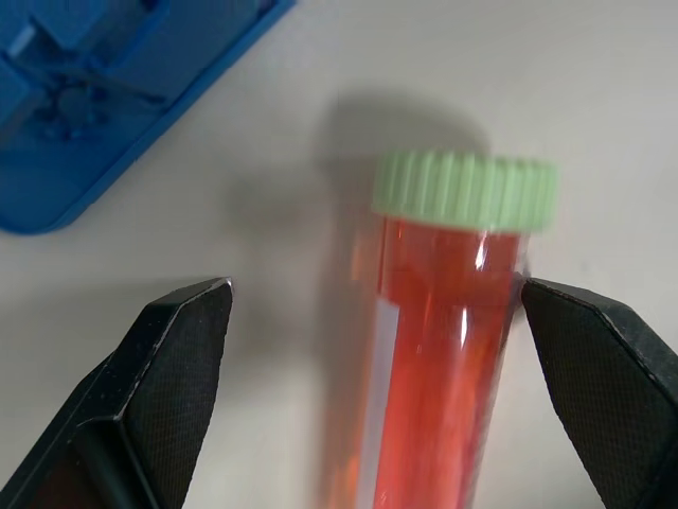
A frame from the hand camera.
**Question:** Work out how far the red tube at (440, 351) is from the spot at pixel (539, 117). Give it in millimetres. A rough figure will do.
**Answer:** 58mm

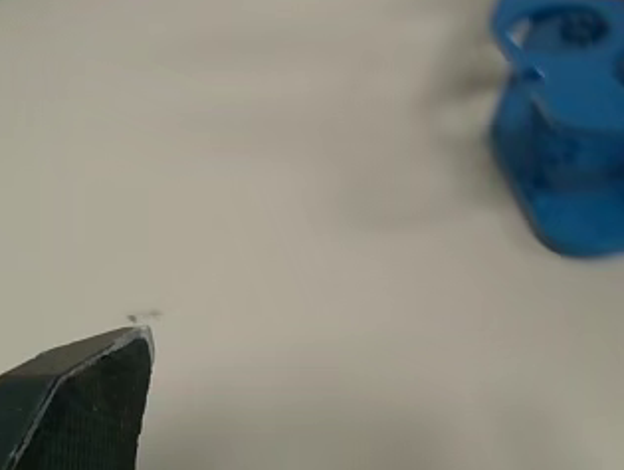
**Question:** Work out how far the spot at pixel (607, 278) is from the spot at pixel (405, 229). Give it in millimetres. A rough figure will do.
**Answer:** 59mm

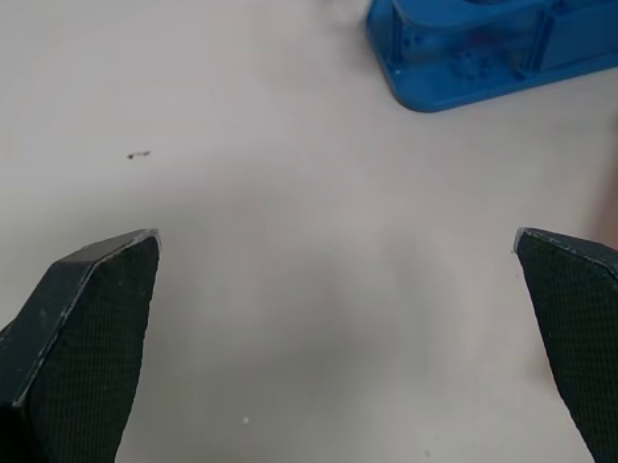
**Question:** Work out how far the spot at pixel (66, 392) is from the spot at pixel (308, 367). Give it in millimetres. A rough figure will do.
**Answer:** 102mm

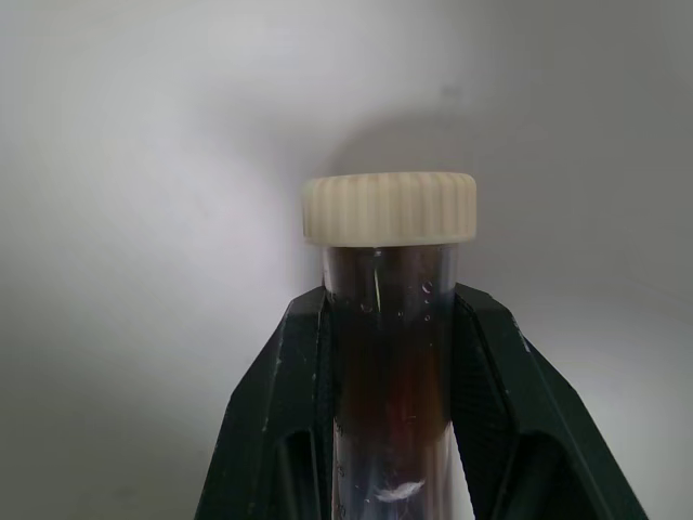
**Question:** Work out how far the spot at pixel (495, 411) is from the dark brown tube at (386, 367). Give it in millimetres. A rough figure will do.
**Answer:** 21mm

